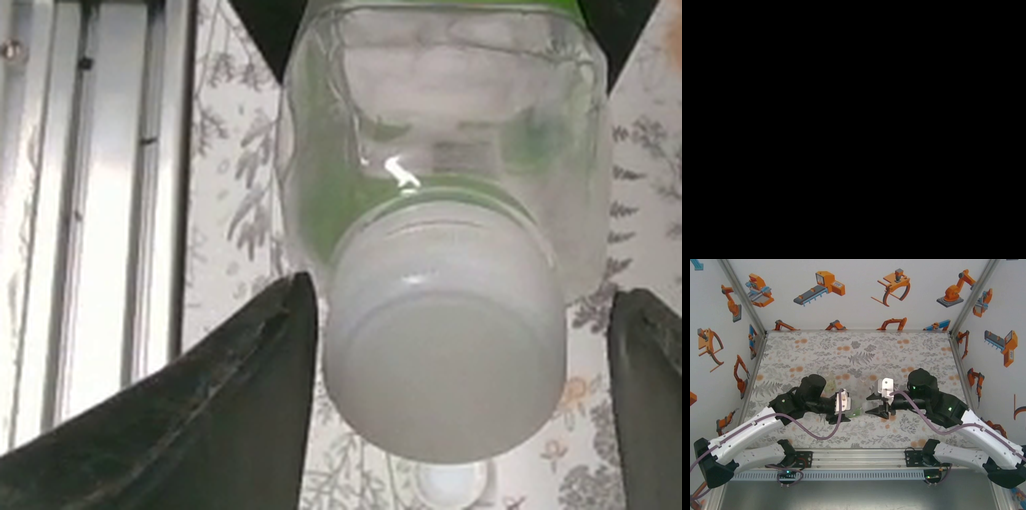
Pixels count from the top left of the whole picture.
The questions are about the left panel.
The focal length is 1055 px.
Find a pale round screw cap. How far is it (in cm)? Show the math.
Position in the image: (447, 364)
Edges: (443, 199), (443, 463)
Size in pixels = 463 − 199 = 264 px
Real size ≈ 3.6 cm
Depth = focal length × real size / size in pixels = 1055 × 3.6 / 264 = 14.4 cm
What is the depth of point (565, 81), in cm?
17.3
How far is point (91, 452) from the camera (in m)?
0.086
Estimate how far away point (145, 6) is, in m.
0.499
